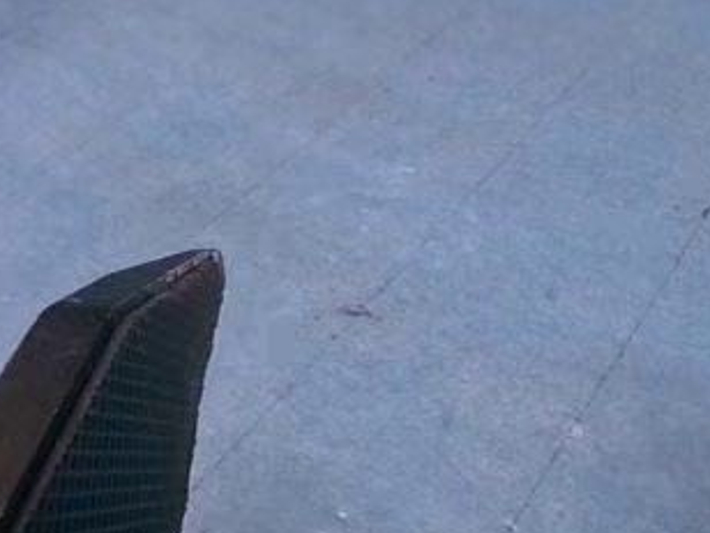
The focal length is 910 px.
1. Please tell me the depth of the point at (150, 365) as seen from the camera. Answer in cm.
8.5 cm
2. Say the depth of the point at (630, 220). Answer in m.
0.154 m
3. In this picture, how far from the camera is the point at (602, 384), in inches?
5.2 in
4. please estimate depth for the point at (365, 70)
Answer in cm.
18.9 cm
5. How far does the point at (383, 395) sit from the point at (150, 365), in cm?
5.5 cm
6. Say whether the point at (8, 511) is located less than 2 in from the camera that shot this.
no
